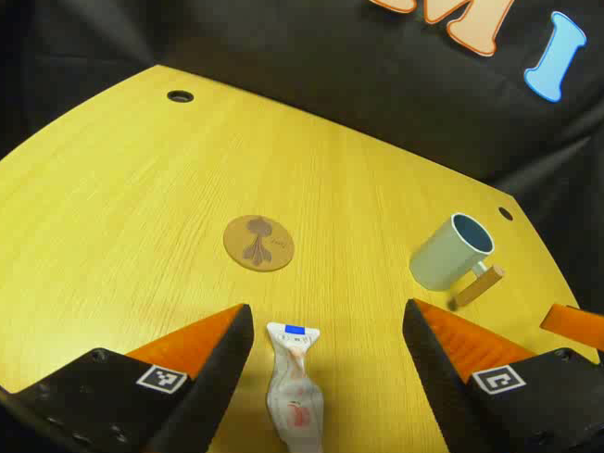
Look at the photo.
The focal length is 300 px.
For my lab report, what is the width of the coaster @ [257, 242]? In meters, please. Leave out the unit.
0.080

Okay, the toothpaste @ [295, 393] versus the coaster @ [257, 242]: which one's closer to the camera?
toothpaste

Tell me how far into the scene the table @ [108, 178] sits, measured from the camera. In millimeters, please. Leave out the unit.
280

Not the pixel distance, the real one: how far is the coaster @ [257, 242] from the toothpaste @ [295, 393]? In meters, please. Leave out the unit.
0.185

